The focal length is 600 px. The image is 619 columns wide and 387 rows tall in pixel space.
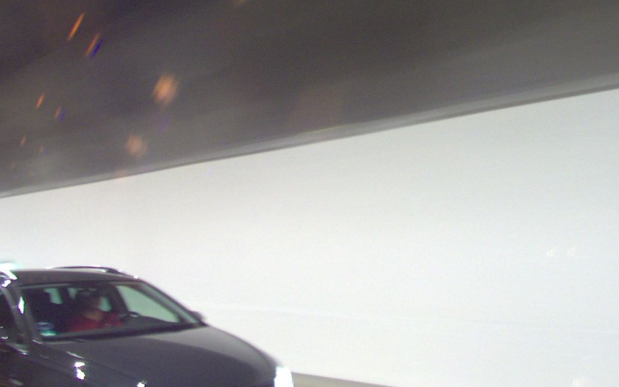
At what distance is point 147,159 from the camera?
10.1 meters

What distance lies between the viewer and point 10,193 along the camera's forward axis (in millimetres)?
13322

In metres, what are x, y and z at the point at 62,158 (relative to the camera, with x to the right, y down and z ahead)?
(-4.83, -0.66, 11.64)

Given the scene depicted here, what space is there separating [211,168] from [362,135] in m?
2.81

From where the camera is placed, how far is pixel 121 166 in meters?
10.6

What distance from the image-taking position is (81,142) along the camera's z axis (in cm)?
1097

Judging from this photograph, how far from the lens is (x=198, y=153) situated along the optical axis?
9242 mm

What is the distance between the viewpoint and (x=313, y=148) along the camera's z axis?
7.92m

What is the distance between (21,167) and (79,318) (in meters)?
7.81

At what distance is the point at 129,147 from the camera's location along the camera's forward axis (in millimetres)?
10292

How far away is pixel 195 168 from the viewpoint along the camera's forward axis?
9.41 meters

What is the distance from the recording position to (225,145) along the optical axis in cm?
880

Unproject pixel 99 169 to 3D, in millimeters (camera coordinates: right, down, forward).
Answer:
(-3870, -417, 10963)

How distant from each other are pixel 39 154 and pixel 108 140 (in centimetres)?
234

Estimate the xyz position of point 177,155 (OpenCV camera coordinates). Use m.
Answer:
(-2.11, -0.58, 9.60)
